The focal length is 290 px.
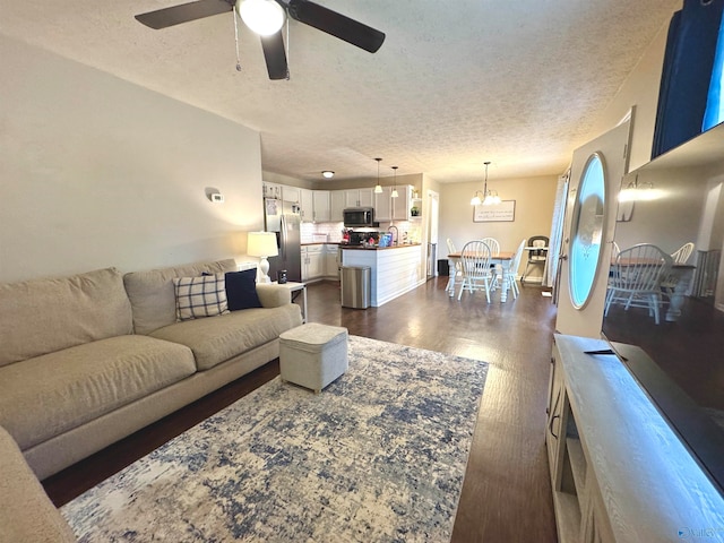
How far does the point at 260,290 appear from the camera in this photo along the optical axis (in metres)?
2.83

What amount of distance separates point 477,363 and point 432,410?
0.87 m

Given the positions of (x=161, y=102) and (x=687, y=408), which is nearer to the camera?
(x=687, y=408)

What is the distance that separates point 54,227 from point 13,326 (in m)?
0.75

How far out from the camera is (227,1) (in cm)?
130

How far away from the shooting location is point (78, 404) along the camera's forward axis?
1.39m

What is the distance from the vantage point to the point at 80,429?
4.68 ft

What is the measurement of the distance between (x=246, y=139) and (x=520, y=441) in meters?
3.77

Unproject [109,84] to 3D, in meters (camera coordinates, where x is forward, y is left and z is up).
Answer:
(2.23, 1.94, 1.44)

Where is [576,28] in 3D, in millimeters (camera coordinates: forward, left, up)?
(1678, -1236, 1400)

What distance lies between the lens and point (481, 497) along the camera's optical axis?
132 cm

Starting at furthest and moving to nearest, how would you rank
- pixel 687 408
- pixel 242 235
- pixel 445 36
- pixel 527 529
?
1. pixel 242 235
2. pixel 445 36
3. pixel 527 529
4. pixel 687 408

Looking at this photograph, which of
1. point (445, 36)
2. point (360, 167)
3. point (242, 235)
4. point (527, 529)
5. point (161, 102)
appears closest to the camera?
point (527, 529)

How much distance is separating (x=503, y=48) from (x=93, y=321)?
10.6 feet

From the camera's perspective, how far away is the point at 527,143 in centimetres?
385

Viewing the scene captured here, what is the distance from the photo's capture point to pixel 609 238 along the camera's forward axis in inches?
84.7

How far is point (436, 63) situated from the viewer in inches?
80.2

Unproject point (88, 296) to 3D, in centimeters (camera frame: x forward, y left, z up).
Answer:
(196, 184, -17)

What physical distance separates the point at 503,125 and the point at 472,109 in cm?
64

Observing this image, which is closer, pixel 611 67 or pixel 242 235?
pixel 611 67

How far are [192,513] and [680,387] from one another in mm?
1807

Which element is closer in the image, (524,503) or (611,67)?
(524,503)

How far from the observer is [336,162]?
4.96m
